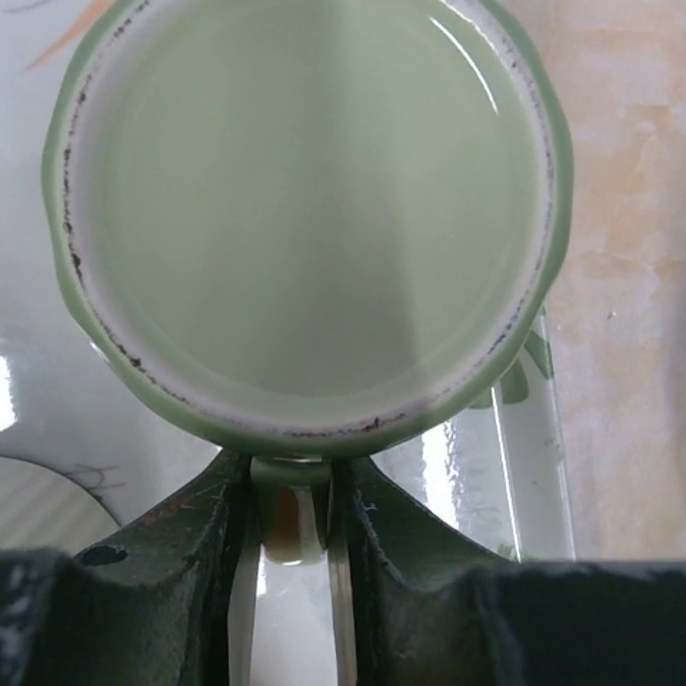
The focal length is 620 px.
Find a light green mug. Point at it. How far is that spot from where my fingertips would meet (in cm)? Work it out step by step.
Where the fingertips would meet: at (293, 432), depth ≈ 14.9 cm
Light green mug: at (307, 172), depth ≈ 9.0 cm
Ahead = object depth - fingertip depth = 9.0 - 14.9 = -5.9 cm
Right of the fingertips ≈ 0.4 cm
Down from the fingertips ≈ -4.6 cm
Straight-line distance = √(ahead² + right² + down²) = √((-5.9)² + 0.4² + (-4.6)²) = 7.5 cm
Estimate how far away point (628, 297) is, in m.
0.182
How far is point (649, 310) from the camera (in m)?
0.183
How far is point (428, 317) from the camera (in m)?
0.093
